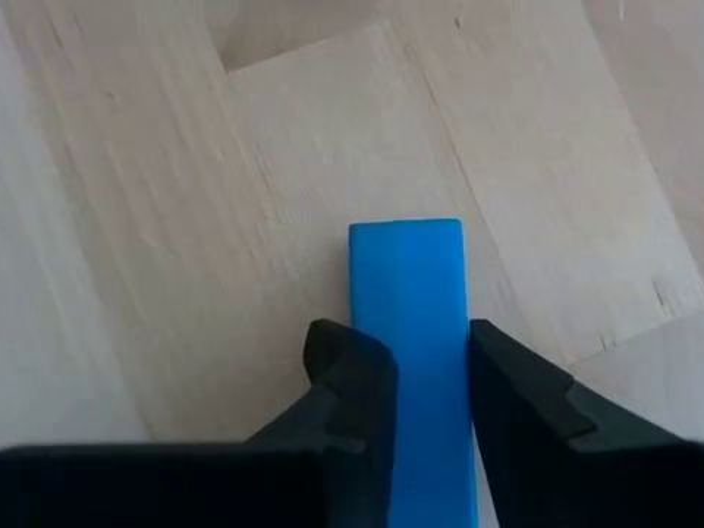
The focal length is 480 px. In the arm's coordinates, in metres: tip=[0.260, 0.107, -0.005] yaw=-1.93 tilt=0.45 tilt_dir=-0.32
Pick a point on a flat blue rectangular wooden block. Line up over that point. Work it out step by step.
Flat blue rectangular wooden block: at (411, 317)
Where the gripper would land: (438, 342)
Gap right in the picture ≈ -0.007 m
Gap up in the picture ≈ 0.006 m
Picture right, in the arm's axes = (cos(yaw), sin(yaw)) = (cos(-1.93), sin(-1.93)) = (-0.352, -0.936)
Picture up, in the arm's axes = (-sin(yaw), cos(yaw)) = (0.936, -0.352)
Move = gap right × picture right + gap up × picture up = -0.007 × (-0.352, -0.936) + 0.006 × (0.936, -0.352) = (0.008, 0.004) m
Target = tip + move = (0.260, 0.107) + (0.008, 0.004) = (0.268, 0.111) m
Distance to move = √(0.008² + 0.004²) = 0.009 m
Already lined up (within 0.02 m)? 0.009 < 0.02, so yes
